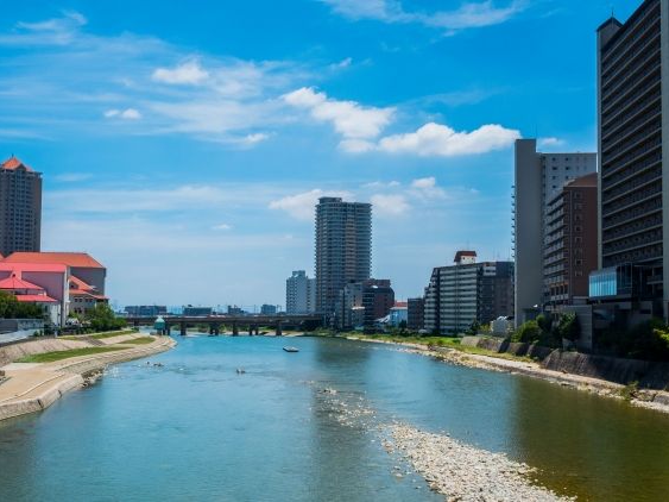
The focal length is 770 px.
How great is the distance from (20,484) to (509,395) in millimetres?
44153

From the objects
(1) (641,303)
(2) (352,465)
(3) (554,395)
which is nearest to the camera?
(2) (352,465)

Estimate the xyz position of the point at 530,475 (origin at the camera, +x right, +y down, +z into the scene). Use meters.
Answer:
(8.85, 10.12, 34.91)

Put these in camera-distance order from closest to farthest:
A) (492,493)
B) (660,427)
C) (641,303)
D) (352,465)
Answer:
(492,493)
(352,465)
(660,427)
(641,303)

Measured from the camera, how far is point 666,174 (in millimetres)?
76091

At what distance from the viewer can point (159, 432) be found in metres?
46.2

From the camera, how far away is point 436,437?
1743 inches

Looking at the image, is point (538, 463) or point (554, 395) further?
point (554, 395)

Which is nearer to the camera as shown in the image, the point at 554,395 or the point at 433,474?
the point at 433,474

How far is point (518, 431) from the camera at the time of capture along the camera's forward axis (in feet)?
156

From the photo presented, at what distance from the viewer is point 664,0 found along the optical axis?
7584 centimetres

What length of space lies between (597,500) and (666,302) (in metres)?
46.6

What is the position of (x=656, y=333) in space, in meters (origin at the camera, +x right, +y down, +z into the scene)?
(27.25, 6.99, 65.62)

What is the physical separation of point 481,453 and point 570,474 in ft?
16.7

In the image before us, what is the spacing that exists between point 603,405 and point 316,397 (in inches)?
895

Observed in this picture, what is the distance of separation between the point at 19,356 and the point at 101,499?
51.9 m

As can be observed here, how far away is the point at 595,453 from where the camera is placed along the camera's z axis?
40.4 metres

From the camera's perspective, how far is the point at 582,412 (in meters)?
55.3

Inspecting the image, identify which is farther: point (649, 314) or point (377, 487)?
point (649, 314)

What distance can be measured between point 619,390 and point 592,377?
10718 mm

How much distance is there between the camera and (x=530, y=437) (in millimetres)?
45526

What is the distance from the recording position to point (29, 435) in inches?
1664

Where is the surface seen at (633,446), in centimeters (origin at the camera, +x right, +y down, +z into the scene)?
(1638, 1069, 4239)
